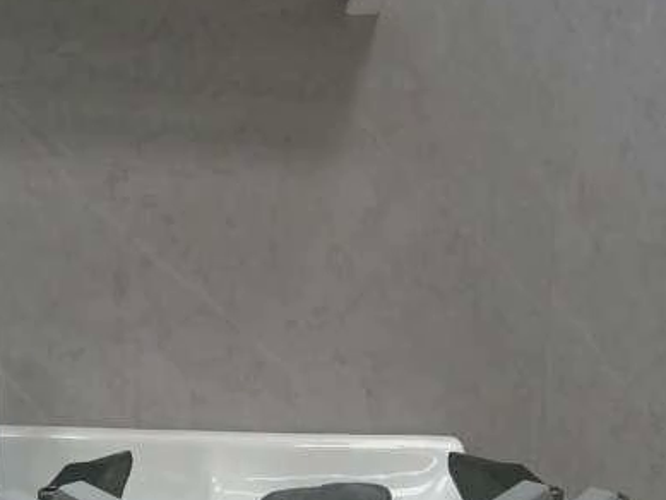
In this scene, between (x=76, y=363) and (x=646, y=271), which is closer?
(x=76, y=363)

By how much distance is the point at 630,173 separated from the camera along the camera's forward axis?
2.044ft

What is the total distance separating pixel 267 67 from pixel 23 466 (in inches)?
15.49

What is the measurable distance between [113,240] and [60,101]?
123mm

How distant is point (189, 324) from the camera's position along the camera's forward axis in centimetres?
56.8

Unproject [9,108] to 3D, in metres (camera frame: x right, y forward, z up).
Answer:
(-0.270, 0.544, 0.119)

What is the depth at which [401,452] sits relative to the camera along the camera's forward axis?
0.567 meters

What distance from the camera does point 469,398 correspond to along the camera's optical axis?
60.4 cm

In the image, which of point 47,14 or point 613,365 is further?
point 613,365

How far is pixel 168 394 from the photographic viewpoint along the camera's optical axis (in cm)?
56.5

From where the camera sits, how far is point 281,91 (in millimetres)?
578

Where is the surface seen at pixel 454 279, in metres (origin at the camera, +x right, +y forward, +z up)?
(0.105, 0.602, -0.027)

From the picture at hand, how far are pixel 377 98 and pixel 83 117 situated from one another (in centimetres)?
24.9

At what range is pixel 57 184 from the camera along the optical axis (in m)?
0.550

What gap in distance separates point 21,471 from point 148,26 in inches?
15.24

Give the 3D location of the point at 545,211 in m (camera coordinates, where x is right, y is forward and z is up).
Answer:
(0.183, 0.612, 0.032)

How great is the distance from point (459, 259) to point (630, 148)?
0.584ft

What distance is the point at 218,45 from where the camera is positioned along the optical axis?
0.570 meters

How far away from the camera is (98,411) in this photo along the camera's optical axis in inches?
21.88

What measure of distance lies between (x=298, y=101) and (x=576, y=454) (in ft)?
1.315
